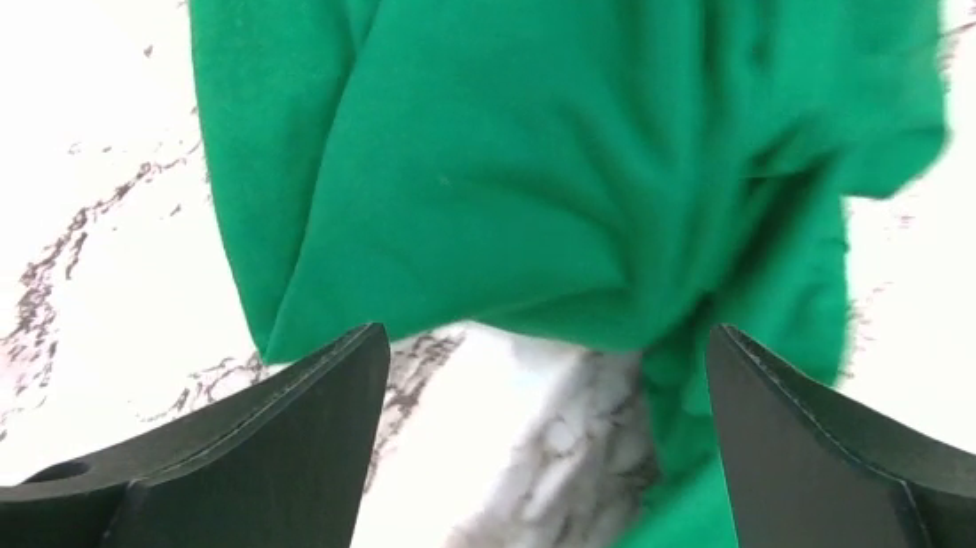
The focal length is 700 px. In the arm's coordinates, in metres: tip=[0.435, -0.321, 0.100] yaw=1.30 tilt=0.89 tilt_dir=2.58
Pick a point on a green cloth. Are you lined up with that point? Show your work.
Green cloth: pixel (545, 77)
Going straight down, the gripper lands at: (503, 319)
Error right in the image ≈ 0.005 m
Error up in the image ≈ 0.058 m
Image right, in the arm's axes = (cos(yaw), sin(yaw)) = (cos(1.30), sin(1.30)) = (0.267, 0.964)
Image up, in the arm's axes = (-sin(yaw), cos(yaw)) = (-0.964, 0.267)
Move = error right * image right + error up * image up = 0.005 * (0.267, 0.964) + 0.058 * (-0.964, 0.267) = (-0.055, 0.020) m
New position = tip + move = (0.435, -0.321) + (-0.055, 0.020) = (0.380, -0.301) m
Length of the move = sqrt((-0.055)^2 + 0.020^2) = 0.059 m
Lined up (within 0.02 m)? 0.059 >= 0.02, so no
